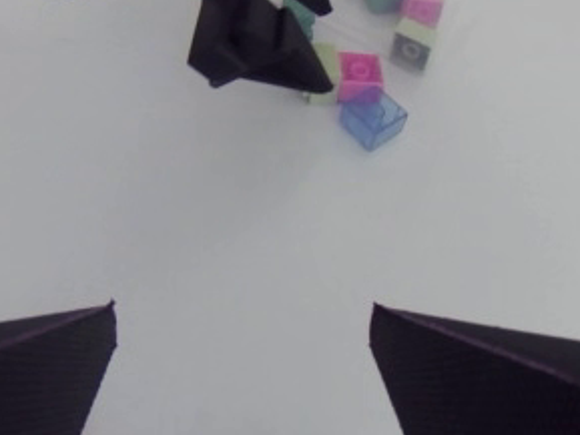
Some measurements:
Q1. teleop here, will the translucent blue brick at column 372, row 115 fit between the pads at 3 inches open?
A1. yes

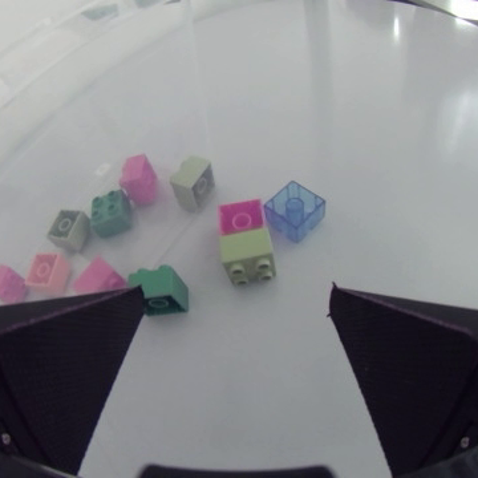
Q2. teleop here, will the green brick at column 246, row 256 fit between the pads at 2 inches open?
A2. yes

